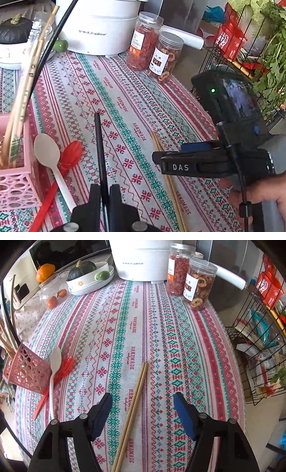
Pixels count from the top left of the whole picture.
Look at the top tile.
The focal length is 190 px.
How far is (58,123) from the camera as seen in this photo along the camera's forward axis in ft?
0.954

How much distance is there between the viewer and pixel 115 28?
0.422m

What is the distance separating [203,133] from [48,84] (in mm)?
332

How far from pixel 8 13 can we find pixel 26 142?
56.6cm

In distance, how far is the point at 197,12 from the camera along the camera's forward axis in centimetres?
104.5

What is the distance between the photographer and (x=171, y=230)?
0.220 m

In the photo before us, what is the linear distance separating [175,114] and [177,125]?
3.3 cm

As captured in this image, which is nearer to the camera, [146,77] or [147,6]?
[146,77]

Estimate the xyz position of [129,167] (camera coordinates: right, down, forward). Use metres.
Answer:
(-0.019, 0.076, 0.274)

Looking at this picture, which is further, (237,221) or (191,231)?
(237,221)

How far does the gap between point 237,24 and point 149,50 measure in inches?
10.74

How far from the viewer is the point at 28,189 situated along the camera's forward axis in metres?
0.154

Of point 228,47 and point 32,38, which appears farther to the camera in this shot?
point 228,47

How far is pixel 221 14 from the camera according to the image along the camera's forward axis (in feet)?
7.113

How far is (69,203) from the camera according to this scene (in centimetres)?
19.7

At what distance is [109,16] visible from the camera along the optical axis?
1.270 feet

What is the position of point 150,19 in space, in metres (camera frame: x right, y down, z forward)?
(0.025, -0.216, 0.386)
